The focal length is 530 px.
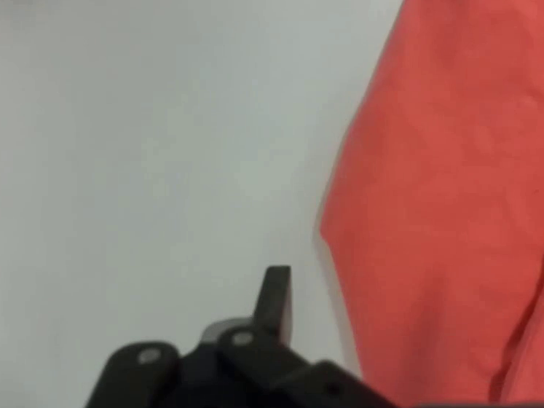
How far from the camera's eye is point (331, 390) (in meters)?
0.090

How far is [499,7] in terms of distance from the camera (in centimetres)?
21.2

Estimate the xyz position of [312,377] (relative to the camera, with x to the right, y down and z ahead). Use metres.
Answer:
(0.007, 0.031, 0.094)

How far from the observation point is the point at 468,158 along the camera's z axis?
23.0 cm

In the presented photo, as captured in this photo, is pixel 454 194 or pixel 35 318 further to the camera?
pixel 35 318

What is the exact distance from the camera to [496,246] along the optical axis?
23.7cm

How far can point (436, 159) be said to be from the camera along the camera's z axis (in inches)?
9.13

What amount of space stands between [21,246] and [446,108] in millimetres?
214

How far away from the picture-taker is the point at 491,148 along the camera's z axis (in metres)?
0.227

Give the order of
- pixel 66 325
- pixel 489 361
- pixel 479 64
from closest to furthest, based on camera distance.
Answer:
pixel 479 64 < pixel 489 361 < pixel 66 325

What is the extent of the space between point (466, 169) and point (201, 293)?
0.465ft

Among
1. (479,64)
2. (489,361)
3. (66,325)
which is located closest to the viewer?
(479,64)

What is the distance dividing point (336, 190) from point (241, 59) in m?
0.072

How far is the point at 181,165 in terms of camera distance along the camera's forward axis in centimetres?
25.6

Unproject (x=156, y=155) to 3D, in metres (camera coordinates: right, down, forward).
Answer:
(-0.053, -0.022, 0.257)

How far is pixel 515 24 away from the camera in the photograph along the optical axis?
0.213 m

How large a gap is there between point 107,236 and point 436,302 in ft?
0.534

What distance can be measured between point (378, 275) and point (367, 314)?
0.021 m

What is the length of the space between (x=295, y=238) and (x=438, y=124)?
8.5 cm

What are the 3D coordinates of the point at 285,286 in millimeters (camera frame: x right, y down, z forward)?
(4, 22, 142)

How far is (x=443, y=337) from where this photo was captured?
9.89 inches

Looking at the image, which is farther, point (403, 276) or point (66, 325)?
point (66, 325)
